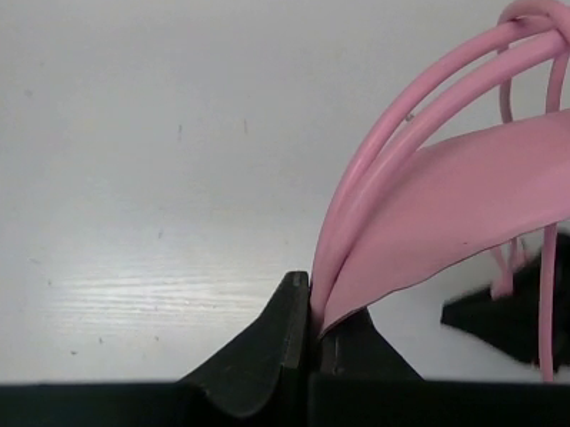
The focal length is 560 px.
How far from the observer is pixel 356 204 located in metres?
0.12

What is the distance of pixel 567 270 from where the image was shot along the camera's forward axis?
376mm

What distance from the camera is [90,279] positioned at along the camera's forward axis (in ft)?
1.79

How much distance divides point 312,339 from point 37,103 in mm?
553

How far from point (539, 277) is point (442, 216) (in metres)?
0.34

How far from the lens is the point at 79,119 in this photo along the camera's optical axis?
57.7cm

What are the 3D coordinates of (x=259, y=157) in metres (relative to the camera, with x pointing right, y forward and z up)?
(-0.024, 0.563, 0.055)

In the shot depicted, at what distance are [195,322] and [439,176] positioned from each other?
444mm

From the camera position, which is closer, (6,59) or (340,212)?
(340,212)

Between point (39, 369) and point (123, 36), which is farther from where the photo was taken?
point (123, 36)

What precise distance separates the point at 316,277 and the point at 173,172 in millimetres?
459

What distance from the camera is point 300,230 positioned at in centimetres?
54.7

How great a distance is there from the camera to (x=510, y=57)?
112 mm

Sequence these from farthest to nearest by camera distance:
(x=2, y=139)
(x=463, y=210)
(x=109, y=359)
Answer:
(x=2, y=139) → (x=109, y=359) → (x=463, y=210)

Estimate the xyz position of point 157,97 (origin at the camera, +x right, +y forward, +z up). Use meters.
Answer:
(-0.125, 0.578, 0.115)

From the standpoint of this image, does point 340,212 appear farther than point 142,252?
No

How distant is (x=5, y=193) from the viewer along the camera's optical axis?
56.5cm

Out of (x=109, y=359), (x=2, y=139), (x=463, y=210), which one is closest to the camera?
(x=463, y=210)

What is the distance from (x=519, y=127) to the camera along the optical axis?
4.83 inches

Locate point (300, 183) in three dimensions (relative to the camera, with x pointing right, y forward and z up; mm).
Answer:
(17, 557, 29)

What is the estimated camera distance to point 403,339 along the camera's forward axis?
52.3 centimetres
